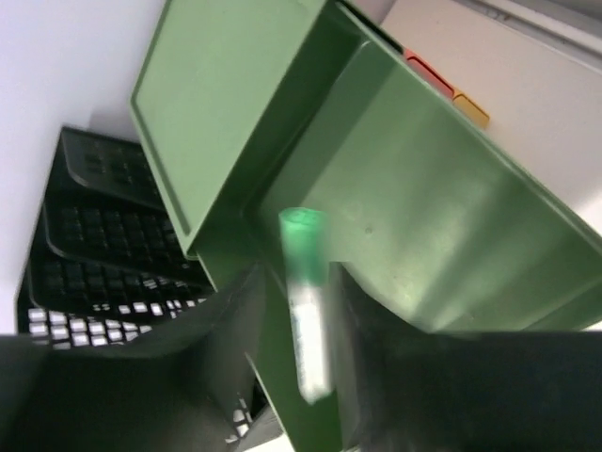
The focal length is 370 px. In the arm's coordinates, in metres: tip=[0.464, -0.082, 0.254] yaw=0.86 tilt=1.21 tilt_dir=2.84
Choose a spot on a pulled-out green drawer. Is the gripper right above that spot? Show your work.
Pulled-out green drawer: pixel (422, 217)
Where the gripper would land: (421, 274)
Gap right in the image ≈ 0.005 m
Gap up in the image ≈ 0.033 m
Image right, in the arm's axes = (cos(yaw), sin(yaw)) = (cos(0.86), sin(0.86)) = (0.652, 0.758)
Image up, in the arm's axes = (-sin(yaw), cos(yaw)) = (-0.758, 0.652)
Move = gap right × image right + gap up × image up = 0.005 × (0.652, 0.758) + 0.033 × (-0.758, 0.652) = (-0.022, 0.025) m
New position = tip + move = (0.464, -0.082) + (-0.022, 0.025) = (0.442, -0.057) m
Length of the move = √((-0.022)² + 0.025²) = 0.033 m
Lined up (within 0.02 m)? 0.033 ≥ 0.02, so no
